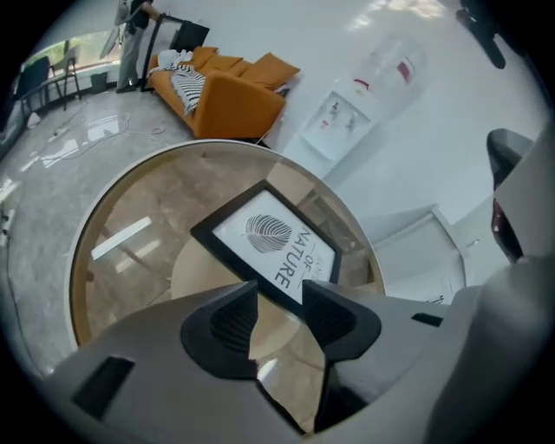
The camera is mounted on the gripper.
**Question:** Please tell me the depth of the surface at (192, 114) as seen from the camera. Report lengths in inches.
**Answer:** 22.3

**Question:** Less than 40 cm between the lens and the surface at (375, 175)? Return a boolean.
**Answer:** False

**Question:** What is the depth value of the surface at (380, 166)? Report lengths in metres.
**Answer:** 0.764

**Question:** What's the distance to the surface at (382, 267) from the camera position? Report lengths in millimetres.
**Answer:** 782

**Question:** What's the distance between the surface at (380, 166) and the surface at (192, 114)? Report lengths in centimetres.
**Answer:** 127.6

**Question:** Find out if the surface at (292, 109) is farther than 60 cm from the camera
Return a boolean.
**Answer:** True

